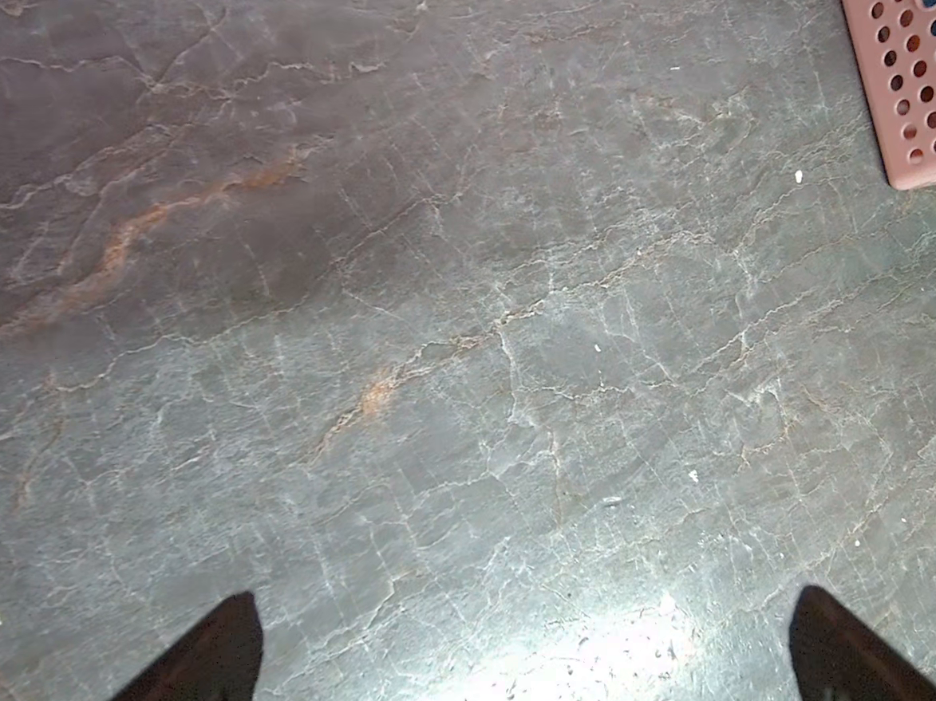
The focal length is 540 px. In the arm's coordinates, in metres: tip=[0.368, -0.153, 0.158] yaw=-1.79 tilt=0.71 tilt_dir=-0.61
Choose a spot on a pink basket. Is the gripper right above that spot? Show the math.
Pink basket: at (932, 56)
Going straight down, the gripper lands at: (414, 502)
Gap right in the image ≈ 0.284 m
Gap up in the image ≈ 0.224 m
Image right, in the arm's axes = (cos(yaw), sin(yaw)) = (cos(-1.79), sin(-1.79)) = (-0.217, -0.976)
Image up, in the arm's axes = (-sin(yaw), cos(yaw)) = (0.976, -0.217)
Move = gap right · image right + gap up · image up = 0.284 · (-0.217, -0.976) + 0.224 · (0.976, -0.217) = (0.157, -0.326) m
Goal = tip + move = (0.368, -0.153) + (0.157, -0.326) = (0.525, -0.479) m
Length of the move = √(0.157² + (-0.326)²) = 0.362 m
Lined up (within 0.02 m)? 0.362 ≥ 0.02, so no
